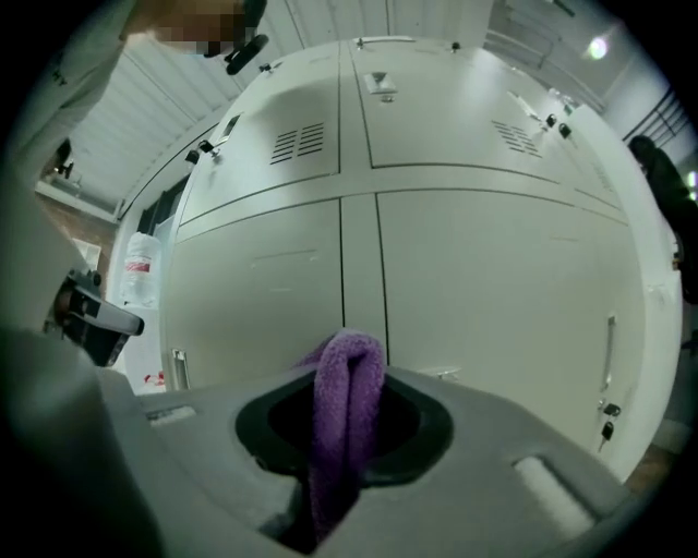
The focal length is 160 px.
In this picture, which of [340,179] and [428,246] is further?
[340,179]

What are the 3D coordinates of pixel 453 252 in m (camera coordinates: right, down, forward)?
(0.080, -0.021, 0.115)

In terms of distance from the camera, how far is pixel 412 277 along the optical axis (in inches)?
4.63

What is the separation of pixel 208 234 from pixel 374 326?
0.218m

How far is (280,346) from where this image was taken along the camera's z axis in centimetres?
12.6

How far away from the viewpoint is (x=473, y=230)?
0.114 meters

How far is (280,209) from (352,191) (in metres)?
0.072

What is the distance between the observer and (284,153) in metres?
0.163

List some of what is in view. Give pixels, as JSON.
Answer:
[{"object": "cloth", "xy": [349, 393]}]

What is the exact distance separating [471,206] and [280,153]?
0.714ft

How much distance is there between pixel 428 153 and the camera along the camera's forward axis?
132 millimetres

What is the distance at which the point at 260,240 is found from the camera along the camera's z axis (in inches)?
5.73

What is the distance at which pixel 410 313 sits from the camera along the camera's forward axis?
11.4cm

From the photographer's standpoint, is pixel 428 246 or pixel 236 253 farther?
pixel 236 253

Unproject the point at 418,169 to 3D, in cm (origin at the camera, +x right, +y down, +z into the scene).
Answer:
(6.4, -10.3, 13.1)

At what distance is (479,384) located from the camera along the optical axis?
9.5 cm

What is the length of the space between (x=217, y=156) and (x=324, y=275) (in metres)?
0.304
